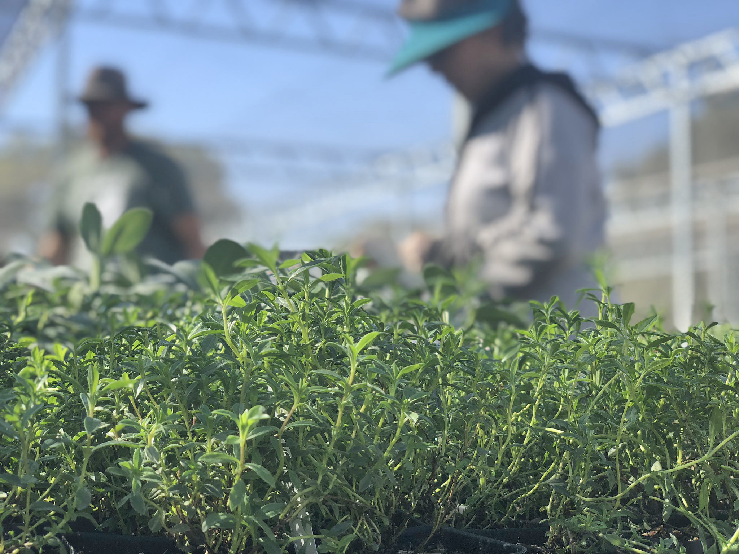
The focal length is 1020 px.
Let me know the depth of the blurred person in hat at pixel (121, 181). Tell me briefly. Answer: Roughly 4.81 m.
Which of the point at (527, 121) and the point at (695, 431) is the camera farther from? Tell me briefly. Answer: the point at (527, 121)
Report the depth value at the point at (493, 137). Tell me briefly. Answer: Depth: 4.04 m.
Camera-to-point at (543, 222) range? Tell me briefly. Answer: It's 3.88 m away.
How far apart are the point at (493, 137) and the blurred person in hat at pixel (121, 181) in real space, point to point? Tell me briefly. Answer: Looks like 1.83 m.
